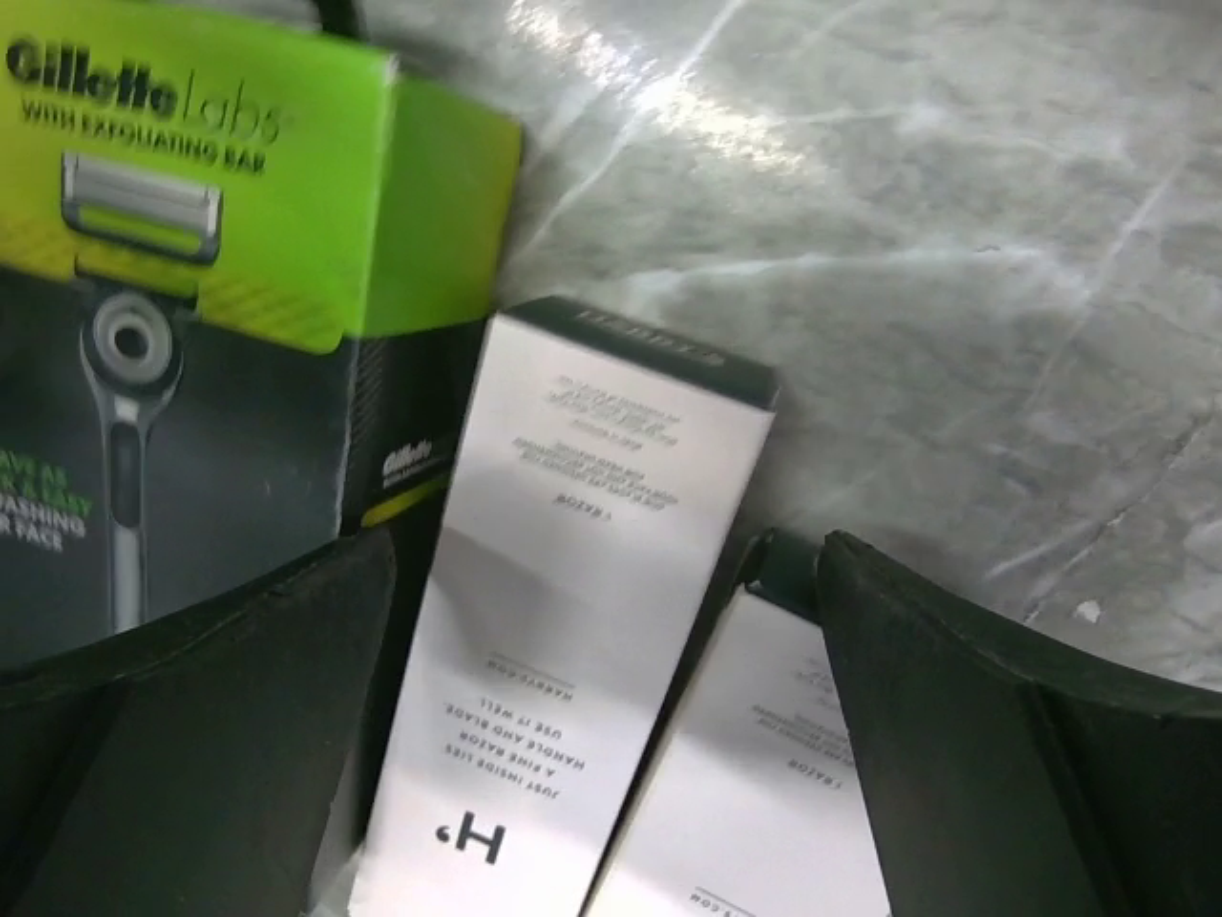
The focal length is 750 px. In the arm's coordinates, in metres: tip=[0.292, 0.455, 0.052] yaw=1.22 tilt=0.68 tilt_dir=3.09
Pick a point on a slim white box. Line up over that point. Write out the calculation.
Slim white box: at (573, 631)
Spot straight below the gripper: (598, 547)
Offset right in the picture ≈ -0.006 m
Offset up in the picture ≈ -0.019 m
Picture right, in the arm's axes = (cos(yaw), sin(yaw)) = (cos(1.22), sin(1.22)) = (0.344, 0.939)
Picture up, in the arm's axes = (-sin(yaw), cos(yaw)) = (-0.939, 0.344)
Move = offset right × picture right + offset up × picture up = -0.006 × (0.344, 0.939) + (-0.019) × (-0.939, 0.344) = (0.016, -0.012) m
Target = tip + move = (0.292, 0.455) + (0.016, -0.012) = (0.308, 0.443) m
Length of the move = √(0.016² + (-0.012)²) = 0.02000 m
Lined up before moving (within 0.02 m)? 0.02000 ≥ 0.02, so no
